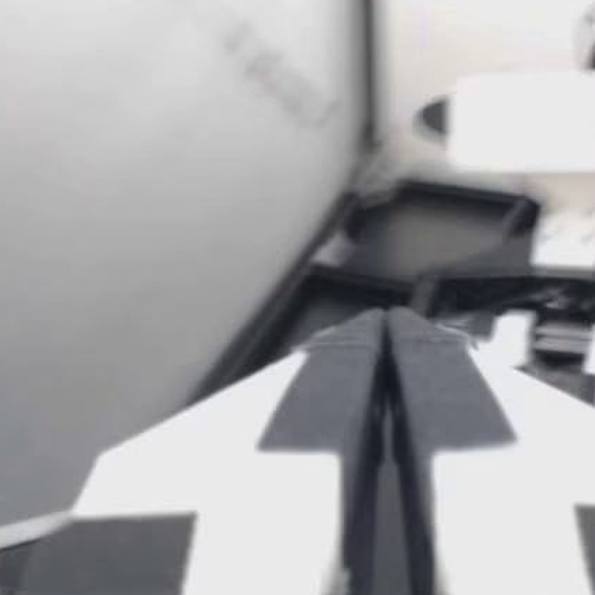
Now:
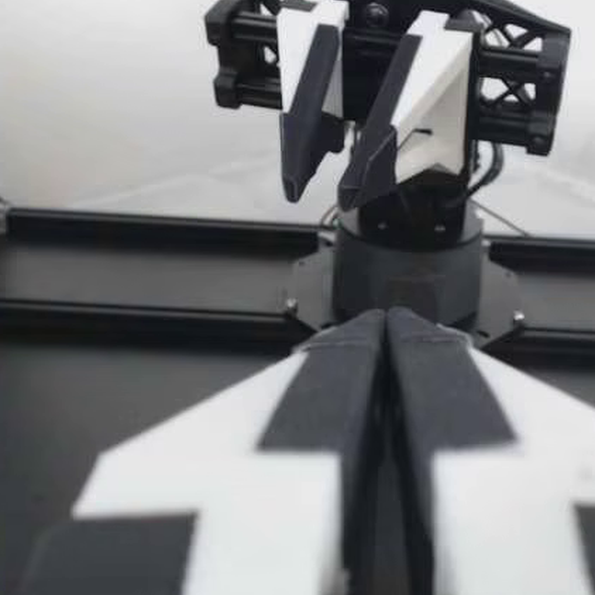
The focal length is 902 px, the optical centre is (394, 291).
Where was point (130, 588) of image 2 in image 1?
on the gripper
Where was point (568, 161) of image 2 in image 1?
out of view
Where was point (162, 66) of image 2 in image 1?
[554, 46]
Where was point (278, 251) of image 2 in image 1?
out of view
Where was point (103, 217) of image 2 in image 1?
[483, 192]
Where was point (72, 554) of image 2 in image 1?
on the gripper
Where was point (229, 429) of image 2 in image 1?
on the gripper
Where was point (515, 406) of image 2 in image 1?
on the gripper
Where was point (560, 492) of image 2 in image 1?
on the gripper
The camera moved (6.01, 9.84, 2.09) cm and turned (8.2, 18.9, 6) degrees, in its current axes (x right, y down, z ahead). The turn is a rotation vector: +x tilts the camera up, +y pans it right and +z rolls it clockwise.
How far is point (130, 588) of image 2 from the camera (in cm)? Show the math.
Same point in image 1: it moves with the camera, so can't triangulate
Depth: about 5.4 cm
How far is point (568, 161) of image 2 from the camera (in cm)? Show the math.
Same point in image 1: out of view, so can't triangulate
Depth: about 87.5 cm
